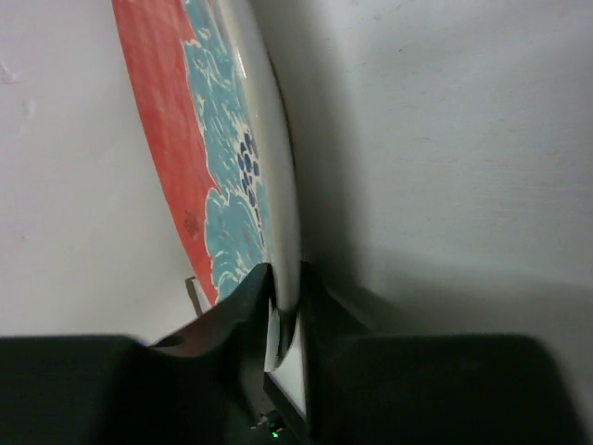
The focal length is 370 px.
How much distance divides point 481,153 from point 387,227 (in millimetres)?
36

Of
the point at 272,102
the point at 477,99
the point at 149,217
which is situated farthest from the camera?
the point at 149,217

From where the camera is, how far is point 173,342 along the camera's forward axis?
0.239ft

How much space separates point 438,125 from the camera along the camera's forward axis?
2.75 inches

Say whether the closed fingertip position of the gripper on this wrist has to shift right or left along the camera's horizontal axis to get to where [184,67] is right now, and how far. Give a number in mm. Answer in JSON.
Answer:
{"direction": "left", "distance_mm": 52}

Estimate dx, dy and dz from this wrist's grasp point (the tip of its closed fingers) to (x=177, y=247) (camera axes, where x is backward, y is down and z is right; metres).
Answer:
(-0.341, 0.011, -0.157)

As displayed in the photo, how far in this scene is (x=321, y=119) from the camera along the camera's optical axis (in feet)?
0.35

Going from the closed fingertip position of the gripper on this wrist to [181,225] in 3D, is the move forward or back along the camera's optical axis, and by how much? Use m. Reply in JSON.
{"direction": "forward", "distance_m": 0.131}

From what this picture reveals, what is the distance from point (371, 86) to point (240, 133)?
74 millimetres

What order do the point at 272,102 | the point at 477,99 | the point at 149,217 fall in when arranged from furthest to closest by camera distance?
1. the point at 149,217
2. the point at 272,102
3. the point at 477,99

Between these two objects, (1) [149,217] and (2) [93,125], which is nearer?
(2) [93,125]

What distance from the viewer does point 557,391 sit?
3.1 cm

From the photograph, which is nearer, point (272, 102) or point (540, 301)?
point (540, 301)

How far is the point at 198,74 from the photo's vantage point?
17.1cm

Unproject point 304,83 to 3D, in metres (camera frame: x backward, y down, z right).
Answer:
(-0.110, -0.043, 0.002)

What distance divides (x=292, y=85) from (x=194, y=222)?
161 millimetres

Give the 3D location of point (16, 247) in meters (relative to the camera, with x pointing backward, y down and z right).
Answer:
(-0.405, 0.024, -0.316)

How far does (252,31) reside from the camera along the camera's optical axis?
0.345ft

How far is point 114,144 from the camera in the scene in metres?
0.43

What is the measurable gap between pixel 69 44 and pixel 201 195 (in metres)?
0.31

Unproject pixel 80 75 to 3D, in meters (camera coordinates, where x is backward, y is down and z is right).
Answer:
(-0.406, -0.168, -0.245)

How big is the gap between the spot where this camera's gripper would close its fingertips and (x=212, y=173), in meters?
0.08

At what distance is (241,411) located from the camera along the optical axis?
7.2 centimetres

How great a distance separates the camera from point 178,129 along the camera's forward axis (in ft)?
0.74

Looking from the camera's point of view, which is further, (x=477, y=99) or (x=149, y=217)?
(x=149, y=217)

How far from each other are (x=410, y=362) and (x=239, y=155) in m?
0.13

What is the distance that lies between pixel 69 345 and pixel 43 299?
48.6 centimetres
